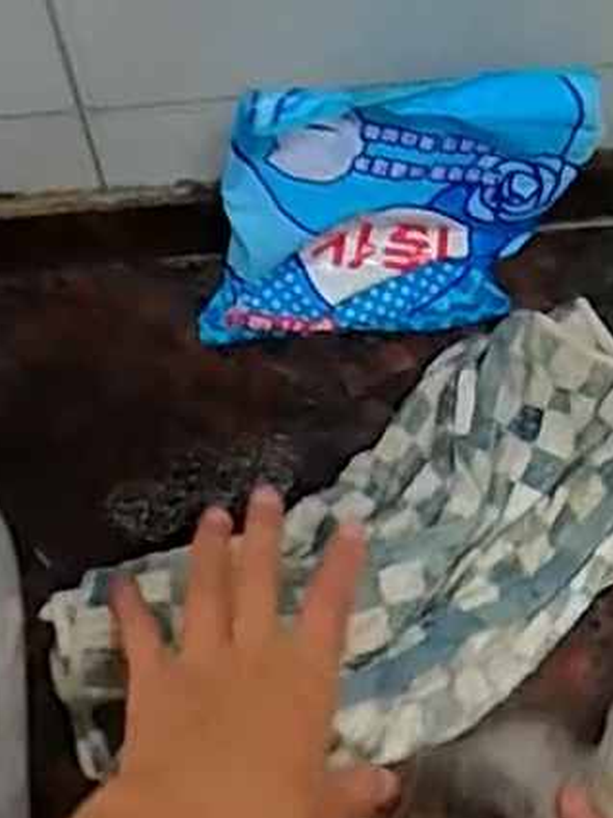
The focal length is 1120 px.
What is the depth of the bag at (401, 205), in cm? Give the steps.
Edge pixels: (221, 175), (594, 152)
True size ≈ 17.5 cm
Apparent size = √((594 - 221)² + (175 - 152)²) = 374 px
Distance = focal length × true size / apparent size = 1120 × 17.5 / 374 = 52.4 cm
